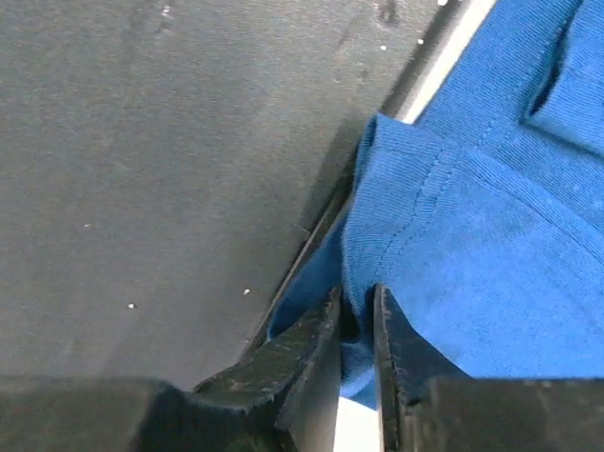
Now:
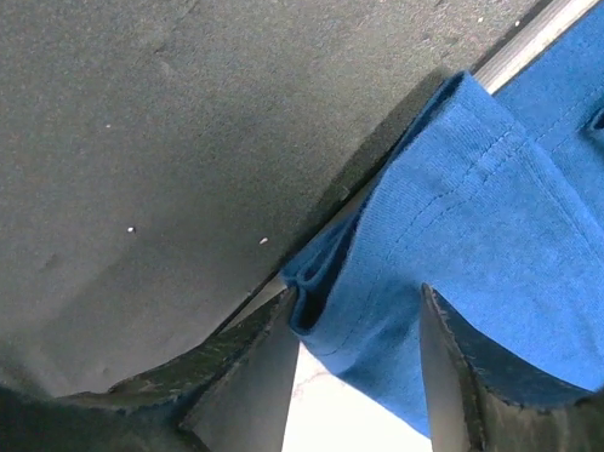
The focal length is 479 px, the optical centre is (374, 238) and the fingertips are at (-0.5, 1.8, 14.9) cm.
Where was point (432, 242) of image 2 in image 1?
[404, 266]
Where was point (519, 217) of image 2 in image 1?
[480, 218]
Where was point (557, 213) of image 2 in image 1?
[515, 207]
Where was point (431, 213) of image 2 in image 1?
[396, 247]
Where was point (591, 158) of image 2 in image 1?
[541, 143]
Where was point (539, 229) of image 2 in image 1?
[502, 226]
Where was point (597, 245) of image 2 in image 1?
[569, 228]
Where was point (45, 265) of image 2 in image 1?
[71, 350]
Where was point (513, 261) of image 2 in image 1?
[486, 260]
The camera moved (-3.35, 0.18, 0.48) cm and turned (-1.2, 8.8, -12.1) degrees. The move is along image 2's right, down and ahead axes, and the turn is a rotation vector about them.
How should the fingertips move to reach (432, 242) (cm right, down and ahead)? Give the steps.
In image 1: (404, 266)
Lens distortion: small
Without the rotation = (404, 266) rotated by (1.2, -8.8, 12.1) degrees = (325, 254)
Disparity in x = 325 - 432 = -107 px
Pixels from centre = 325 - 374 = -49 px
Depth = (focal length · move right - pixels from centre · move ahead) / disparity = (479 · (-3.35) - (-49) · 0.48) / (-107) = (-1604.65 - (-23.52)) / (-107) = -1581.13 / (-107) = 14.8 cm
Right of the camera = (x - centre x) · depth / focal length = (432 - 374) · 14.8 / 479 = 1.8 cm
Down from the camera = (y - centre y) · depth / focal length = (242 - 238) · 14.8 / 479 = 0.1 cm
From the fingertips = (right, down, depth) - fingertips = (1.8, 0.1, 14.8) - (-0.5, 1.8, 14.9) = (2.3, -1.7, -0.1) cm
Would the fingertips close on that exact spot? maybe
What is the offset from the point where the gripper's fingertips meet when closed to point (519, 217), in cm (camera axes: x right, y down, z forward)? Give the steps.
In image 1: (480, 218)
Lens distortion: small
Without the rotation = (480, 218) rotated by (1.2, -8.8, 12.1) degrees = (408, 223)
Disparity in x = 408 - 519 = -111 px
Pixels from centre = 408 - 374 = 34 px
Depth = (focal length · move right - pixels from centre · move ahead) / disparity = (479 · (-3.35) - 34 · 0.48) / (-111) = (-1604.65 - 16.32) / (-111) = -1620.97 / (-111) = 14.6 cm
Right of the camera = (x - centre x) · depth / focal length = (519 - 374) · 14.6 / 479 = 4.4 cm
Down from the camera = (y - centre y) · depth / focal length = (217 - 238) · 14.6 / 479 = -0.6 cm
From the fingertips = (right, down, depth) - fingertips = (4.4, -0.6, 14.6) - (-0.5, 1.8, 14.9) = (4.9, -2.4, -0.3) cm
Would the fingertips close on that exact spot? no
